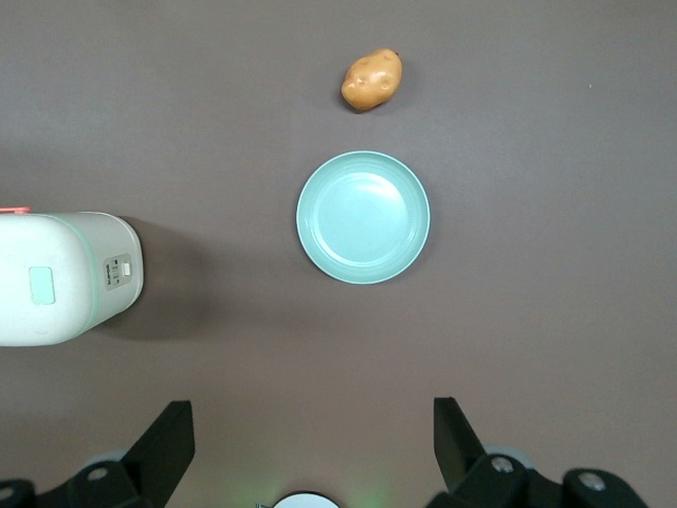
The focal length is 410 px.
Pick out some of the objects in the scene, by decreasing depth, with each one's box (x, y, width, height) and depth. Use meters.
light blue plate: [296, 151, 133, 133]; 0.622 m
brown potato: [342, 49, 60, 62]; 0.552 m
white rice cooker: [0, 208, 144, 138]; 0.474 m

